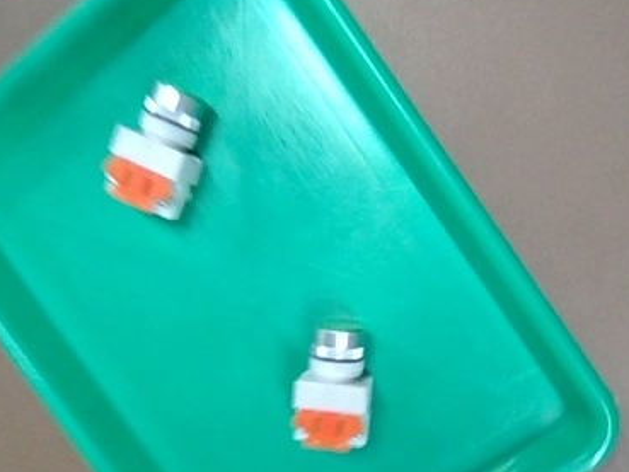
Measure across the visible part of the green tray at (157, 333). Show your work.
Actual span ≈ 24.9 cm
Edges: (59, 418), (444, 154)
Span in pixels = √((444 − 59)² + (418 − 154)²) = 467 px
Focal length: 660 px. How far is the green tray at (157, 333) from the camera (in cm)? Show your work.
Distance = focal length × actual span ÷ span in pixels = 660 × 24.9 ÷ 467 = 35.2 cm
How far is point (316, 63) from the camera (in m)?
0.334
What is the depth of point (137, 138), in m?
0.324
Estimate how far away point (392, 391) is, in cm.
36.1
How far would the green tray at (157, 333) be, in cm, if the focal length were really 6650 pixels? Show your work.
Distance = focal length × actual span ÷ span in pixels = 6650 × 24.9 ÷ 467 = 354.6 cm
